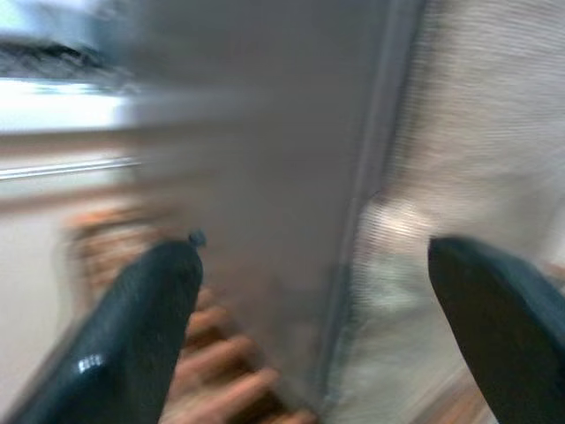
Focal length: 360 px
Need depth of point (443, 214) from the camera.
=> Relative to the camera, point (443, 214) sits at a depth of 18.0 cm.
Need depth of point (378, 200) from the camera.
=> Relative to the camera, point (378, 200) sits at a depth of 17.7 cm.
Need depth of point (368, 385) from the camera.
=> Relative to the camera, point (368, 385) sits at a depth of 24.6 cm.
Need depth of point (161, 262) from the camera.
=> Relative to the camera, point (161, 262) sits at a depth of 7.8 cm.
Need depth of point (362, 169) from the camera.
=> Relative to the camera, point (362, 169) sits at a depth of 17.5 cm.
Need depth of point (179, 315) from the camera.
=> Relative to the camera, point (179, 315) sits at a depth of 8.5 cm.
